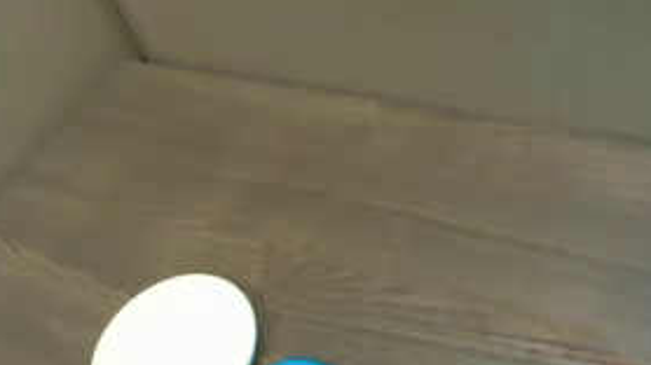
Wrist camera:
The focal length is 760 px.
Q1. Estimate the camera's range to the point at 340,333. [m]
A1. The point at 340,333 sits about 0.788 m away.

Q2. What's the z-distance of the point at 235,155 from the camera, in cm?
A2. I'd estimate 102.1 cm.

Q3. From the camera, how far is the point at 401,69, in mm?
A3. About 956 mm.

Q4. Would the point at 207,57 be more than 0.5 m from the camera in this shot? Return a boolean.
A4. true

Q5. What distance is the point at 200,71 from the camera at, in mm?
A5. Close to 1185 mm.

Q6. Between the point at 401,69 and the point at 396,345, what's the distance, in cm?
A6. roughly 36.0 cm

